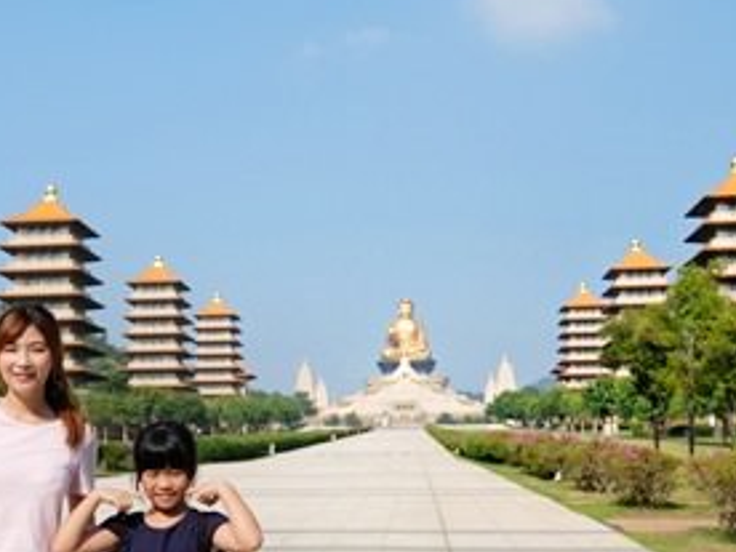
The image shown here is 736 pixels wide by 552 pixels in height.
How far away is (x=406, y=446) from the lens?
60.7 metres

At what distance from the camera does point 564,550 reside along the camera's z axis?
38.6 ft

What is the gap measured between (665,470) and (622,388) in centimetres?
4941

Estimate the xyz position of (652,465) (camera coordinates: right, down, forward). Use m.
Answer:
(5.08, 3.46, 17.66)

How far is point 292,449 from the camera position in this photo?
202ft

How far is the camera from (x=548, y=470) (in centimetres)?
2845

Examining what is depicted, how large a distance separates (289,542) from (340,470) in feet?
67.8

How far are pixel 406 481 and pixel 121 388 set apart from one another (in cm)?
5395

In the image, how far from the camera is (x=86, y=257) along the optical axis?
73664 millimetres

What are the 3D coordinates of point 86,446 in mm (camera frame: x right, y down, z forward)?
(-851, 517, 2838)

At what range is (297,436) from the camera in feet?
234

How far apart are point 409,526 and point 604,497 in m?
7.57

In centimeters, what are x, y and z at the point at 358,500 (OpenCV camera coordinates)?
(-22, 488, 2066)

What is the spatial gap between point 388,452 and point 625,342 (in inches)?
647

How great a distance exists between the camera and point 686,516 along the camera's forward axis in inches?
647

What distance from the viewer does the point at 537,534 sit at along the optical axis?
1362 cm

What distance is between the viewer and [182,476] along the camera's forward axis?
8.80 feet

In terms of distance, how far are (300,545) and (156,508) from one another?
1021cm
